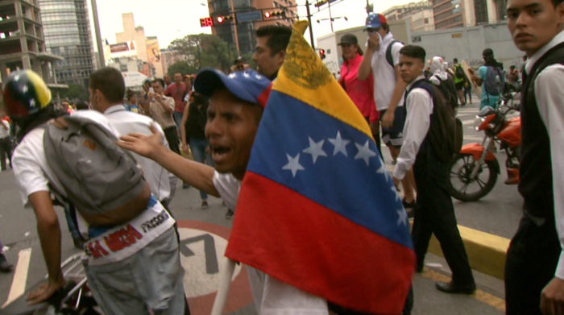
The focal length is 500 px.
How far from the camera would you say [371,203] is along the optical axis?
1.30 metres

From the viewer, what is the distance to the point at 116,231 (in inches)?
94.8

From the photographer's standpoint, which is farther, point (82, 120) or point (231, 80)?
point (82, 120)

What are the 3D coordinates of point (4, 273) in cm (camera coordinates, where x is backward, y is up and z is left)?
(-556, -128, 306)

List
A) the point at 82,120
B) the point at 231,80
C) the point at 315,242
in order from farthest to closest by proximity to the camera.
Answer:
the point at 82,120 > the point at 231,80 > the point at 315,242

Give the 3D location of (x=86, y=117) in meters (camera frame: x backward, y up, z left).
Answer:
(-2.36, 0.19, 0.91)

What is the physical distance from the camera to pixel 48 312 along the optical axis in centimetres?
240

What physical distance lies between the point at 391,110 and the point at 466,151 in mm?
1633

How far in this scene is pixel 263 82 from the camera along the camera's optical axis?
151 centimetres

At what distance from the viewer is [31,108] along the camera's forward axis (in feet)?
8.14

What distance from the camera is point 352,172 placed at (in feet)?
4.20

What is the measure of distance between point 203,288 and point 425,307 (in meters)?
1.90

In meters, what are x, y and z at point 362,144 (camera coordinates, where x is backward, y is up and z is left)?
(-1.32, 0.03, -0.21)

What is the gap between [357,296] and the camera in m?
1.26

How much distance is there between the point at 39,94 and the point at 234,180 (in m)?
1.35

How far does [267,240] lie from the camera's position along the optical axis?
117cm

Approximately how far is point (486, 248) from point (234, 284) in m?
2.20

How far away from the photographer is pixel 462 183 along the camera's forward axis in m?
6.29

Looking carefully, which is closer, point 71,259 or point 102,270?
point 102,270

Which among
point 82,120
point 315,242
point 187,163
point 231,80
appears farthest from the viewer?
point 82,120

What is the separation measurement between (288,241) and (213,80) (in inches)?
22.5

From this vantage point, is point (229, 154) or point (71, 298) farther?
point (71, 298)

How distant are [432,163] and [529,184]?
5.60ft
